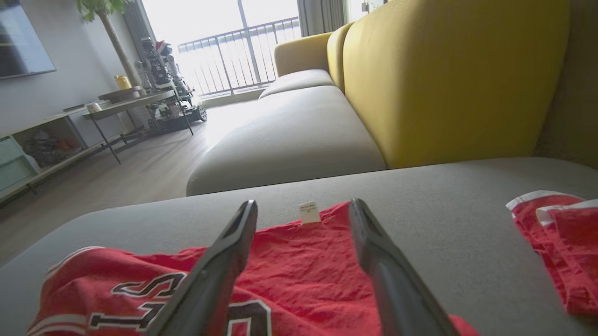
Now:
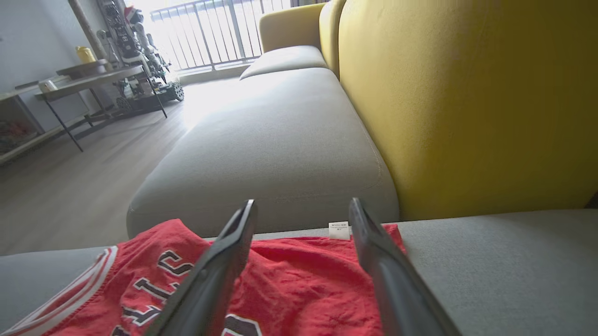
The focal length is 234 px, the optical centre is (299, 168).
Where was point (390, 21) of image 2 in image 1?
[375, 44]
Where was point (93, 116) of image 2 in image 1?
[127, 136]
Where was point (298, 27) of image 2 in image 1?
[308, 54]
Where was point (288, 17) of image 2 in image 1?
[299, 46]
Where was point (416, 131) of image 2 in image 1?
[392, 113]
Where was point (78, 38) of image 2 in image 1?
[117, 68]
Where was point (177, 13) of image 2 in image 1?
[201, 45]
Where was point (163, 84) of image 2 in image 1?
[189, 107]
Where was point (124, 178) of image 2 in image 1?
[161, 182]
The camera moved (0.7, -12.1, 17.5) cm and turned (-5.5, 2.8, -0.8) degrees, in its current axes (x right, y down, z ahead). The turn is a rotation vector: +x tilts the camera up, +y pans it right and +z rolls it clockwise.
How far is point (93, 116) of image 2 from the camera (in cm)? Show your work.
In image 1: (127, 136)
Lens distortion: too large to triangulate
Depth ≈ 229.4 cm
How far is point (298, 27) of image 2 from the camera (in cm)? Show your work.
In image 1: (308, 54)
Lens distortion: small
Without the rotation = (308, 54) rotated by (5.5, -2.8, 0.8) degrees = (299, 25)
Disparity in y = 25 - 27 = -2 px, too small to triangulate
Depth ≈ 205.3 cm
